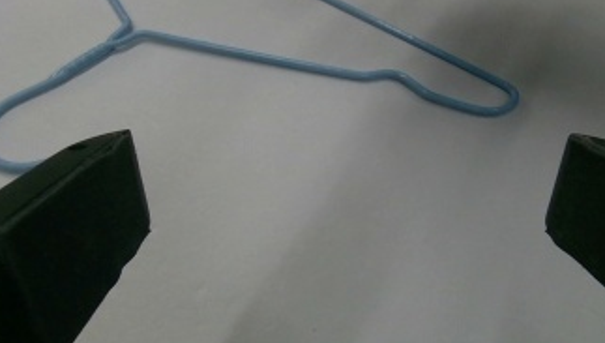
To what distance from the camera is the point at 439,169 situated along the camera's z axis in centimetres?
19.7

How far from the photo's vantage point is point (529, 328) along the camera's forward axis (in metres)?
0.15

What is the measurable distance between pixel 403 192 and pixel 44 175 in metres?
0.15

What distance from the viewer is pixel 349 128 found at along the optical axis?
207 millimetres

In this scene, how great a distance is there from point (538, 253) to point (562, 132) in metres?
0.08

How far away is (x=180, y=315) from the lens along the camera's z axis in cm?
15.1

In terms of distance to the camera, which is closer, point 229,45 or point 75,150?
point 75,150

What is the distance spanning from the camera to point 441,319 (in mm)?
155

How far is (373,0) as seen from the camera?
0.27 m

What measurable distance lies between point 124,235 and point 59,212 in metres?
0.02

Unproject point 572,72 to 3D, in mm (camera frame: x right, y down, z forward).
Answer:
(169, -62, 246)

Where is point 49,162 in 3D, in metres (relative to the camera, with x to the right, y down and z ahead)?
(-0.046, -0.002, 0.076)

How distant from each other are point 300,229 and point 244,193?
0.03 metres

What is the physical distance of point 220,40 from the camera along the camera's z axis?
0.24 metres

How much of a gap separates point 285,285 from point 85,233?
10.0 centimetres

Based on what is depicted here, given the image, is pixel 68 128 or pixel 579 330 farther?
pixel 68 128

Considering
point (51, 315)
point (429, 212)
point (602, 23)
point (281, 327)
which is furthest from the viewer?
point (602, 23)

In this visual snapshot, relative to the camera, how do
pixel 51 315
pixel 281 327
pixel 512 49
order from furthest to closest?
pixel 512 49 > pixel 281 327 > pixel 51 315

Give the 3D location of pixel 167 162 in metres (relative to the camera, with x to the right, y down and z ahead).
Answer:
(-0.061, -0.004, 0.190)

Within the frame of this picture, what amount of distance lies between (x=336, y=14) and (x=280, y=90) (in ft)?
0.26

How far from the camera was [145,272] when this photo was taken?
160 mm

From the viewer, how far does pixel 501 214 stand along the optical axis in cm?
18.4

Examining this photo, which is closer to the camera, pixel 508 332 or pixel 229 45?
pixel 508 332
